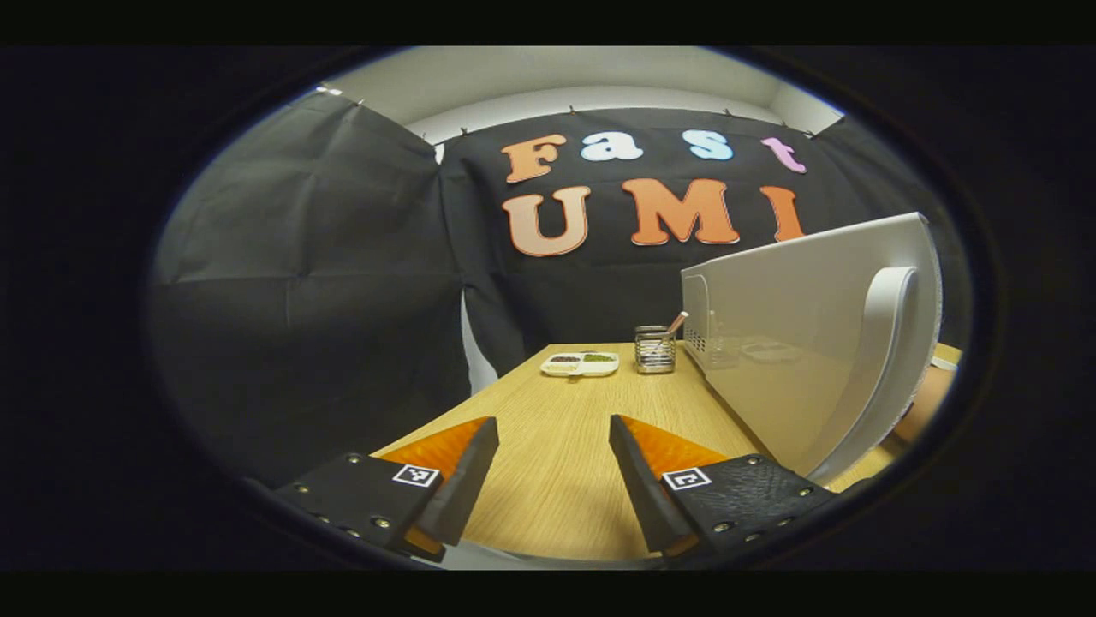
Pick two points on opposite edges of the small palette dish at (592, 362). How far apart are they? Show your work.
Actual size ≈ 16.8 cm
Opposite edges: (542, 365), (618, 363)
Size in the image = √((618 − 542)² + (365 − 363)²) = 76 px
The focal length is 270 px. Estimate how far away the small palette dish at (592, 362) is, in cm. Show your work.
Distance = focal length × actual size ÷ size in the image = 270 × 16.8 ÷ 76 = 59.7 cm
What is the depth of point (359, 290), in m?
0.631
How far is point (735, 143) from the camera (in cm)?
66.6
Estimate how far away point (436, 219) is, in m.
0.974
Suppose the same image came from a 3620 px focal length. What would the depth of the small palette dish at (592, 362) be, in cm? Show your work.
Distance = focal length × actual size ÷ size in the image = 3620 × 16.8 ÷ 76 = 800.2 cm
